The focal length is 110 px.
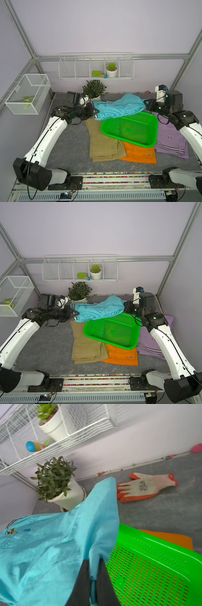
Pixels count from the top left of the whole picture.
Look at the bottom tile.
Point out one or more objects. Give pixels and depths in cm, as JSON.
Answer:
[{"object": "orange-and-white glove", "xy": [146, 486], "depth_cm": 44.7}]

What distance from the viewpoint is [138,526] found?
416 mm

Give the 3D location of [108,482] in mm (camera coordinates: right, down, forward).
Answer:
(10, -28, 151)

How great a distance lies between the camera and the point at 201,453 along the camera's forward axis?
0.44 m

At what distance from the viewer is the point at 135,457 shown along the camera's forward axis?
52.6 cm

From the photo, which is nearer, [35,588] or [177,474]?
[35,588]

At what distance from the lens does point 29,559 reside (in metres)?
0.17

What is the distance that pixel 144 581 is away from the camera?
1.051 feet

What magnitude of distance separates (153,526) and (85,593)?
380 millimetres

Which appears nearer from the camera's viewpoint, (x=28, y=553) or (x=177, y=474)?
(x=28, y=553)

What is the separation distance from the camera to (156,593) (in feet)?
0.99

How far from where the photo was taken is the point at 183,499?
1.294 feet

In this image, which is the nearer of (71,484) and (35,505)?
(71,484)

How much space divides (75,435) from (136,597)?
1.396 ft

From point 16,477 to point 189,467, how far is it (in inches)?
36.23

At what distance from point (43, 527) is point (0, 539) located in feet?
0.33

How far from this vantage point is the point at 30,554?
0.580 feet

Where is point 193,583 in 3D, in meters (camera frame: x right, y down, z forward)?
(0.205, 0.164, 0.276)
